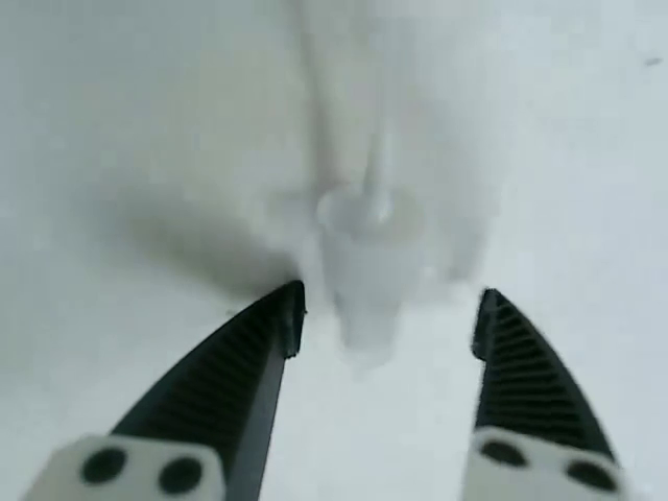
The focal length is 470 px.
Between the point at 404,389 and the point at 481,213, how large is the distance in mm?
78

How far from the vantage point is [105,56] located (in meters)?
0.096

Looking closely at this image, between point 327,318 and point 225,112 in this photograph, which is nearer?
point 225,112

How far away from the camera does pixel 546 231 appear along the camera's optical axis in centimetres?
14.4

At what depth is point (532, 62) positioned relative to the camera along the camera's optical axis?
113 mm

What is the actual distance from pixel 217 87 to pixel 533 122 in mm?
79

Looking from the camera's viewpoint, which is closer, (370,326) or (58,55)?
(58,55)

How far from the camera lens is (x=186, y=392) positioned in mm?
93

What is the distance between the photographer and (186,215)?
119mm

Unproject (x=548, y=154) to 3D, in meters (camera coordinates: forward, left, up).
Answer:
(0.128, -0.056, 0.026)

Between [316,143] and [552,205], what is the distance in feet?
0.238

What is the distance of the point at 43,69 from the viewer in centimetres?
9.6

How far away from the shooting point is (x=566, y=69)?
0.116m

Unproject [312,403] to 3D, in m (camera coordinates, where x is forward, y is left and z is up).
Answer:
(0.172, 0.011, -0.056)

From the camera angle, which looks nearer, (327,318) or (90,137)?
(90,137)

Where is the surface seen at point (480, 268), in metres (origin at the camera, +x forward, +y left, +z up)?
(0.148, -0.043, -0.006)

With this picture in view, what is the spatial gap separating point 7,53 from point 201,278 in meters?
0.066

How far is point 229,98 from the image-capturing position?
10.5 centimetres

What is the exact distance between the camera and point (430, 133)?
0.389 feet

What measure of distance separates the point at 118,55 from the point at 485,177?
93 mm
